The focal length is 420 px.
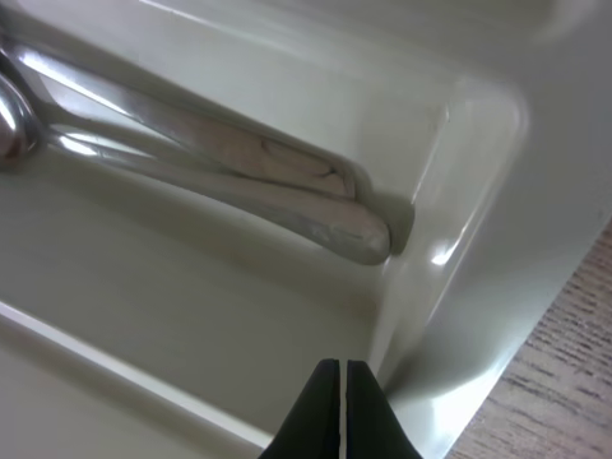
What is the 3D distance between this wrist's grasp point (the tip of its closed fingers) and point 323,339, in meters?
0.035

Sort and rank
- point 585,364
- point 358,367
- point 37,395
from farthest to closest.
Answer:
point 37,395 > point 585,364 > point 358,367

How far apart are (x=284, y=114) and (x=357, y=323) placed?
0.069 metres

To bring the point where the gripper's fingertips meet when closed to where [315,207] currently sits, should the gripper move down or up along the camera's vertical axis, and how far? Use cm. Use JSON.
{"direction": "up", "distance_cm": 4.1}

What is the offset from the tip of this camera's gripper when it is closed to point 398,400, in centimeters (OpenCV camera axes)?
(1.4, 0.5, -0.2)

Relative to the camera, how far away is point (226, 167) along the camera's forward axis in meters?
0.136

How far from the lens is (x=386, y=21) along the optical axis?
0.337 ft

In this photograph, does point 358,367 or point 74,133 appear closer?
point 358,367

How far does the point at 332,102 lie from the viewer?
4.59 inches

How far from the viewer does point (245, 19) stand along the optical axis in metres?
0.116

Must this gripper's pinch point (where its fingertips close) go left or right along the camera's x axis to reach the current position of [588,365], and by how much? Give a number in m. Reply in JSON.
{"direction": "right", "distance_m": 0.080}

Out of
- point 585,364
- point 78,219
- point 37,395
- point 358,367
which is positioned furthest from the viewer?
point 37,395

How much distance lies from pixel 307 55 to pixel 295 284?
0.233 ft

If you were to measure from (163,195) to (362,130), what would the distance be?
0.076 meters

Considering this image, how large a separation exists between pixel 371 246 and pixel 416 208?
0.018 metres

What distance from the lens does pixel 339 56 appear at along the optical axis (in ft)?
0.364

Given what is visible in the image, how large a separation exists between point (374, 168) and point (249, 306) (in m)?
0.059

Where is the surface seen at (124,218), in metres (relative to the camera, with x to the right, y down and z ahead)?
(-0.064, -0.004, 0.152)

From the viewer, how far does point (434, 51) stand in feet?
0.333

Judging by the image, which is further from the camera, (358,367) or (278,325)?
(278,325)

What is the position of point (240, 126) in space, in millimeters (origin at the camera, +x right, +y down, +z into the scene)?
(-20, -32, 130)

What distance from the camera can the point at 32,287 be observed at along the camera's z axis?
5.22 inches

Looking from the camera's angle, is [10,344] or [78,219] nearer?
[78,219]

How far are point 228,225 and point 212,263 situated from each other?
0.014m

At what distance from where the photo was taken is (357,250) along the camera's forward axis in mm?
129

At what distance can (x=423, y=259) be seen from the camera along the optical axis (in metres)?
0.119

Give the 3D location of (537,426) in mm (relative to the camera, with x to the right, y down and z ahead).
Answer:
(79, 67, 135)
